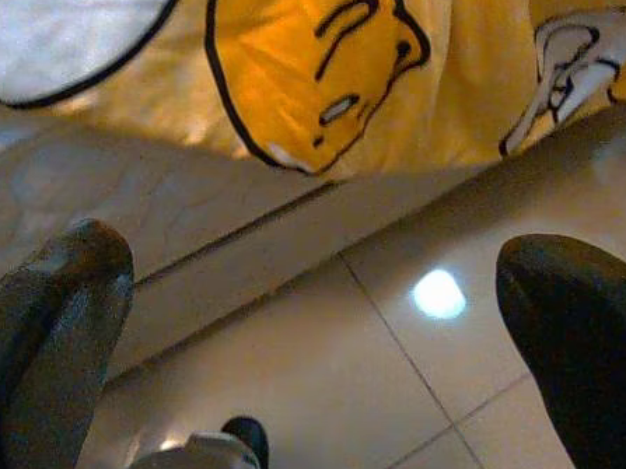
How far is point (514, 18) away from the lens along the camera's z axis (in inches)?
14.12

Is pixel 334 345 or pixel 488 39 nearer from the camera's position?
pixel 488 39

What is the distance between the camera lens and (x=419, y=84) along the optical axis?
351 millimetres

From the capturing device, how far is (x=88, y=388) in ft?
0.271

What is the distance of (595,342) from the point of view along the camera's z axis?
79mm

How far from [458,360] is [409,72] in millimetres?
477

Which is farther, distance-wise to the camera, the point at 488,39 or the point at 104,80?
the point at 488,39

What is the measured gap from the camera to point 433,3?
302mm

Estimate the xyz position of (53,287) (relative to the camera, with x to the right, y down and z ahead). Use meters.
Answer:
(-0.034, 0.007, 0.072)

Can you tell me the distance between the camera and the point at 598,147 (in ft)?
2.845

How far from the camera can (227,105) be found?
0.289 m

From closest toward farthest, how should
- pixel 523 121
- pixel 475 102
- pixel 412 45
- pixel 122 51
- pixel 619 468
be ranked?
pixel 619 468 → pixel 122 51 → pixel 412 45 → pixel 475 102 → pixel 523 121

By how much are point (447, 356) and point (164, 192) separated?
0.474 meters

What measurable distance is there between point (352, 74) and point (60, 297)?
262 mm

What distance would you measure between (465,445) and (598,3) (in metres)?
0.495

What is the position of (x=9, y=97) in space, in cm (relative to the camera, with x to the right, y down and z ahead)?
(-12.9, -5.8, 23.0)

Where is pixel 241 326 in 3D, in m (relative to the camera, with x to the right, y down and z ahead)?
(-0.088, 0.111, 0.692)

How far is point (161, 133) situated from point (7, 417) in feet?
0.789

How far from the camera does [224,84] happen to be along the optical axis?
281 millimetres

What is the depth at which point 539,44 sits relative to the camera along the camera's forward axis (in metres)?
0.432

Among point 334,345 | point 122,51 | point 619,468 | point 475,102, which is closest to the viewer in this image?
point 619,468

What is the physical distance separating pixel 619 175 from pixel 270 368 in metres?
0.584

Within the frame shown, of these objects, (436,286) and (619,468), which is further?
(436,286)
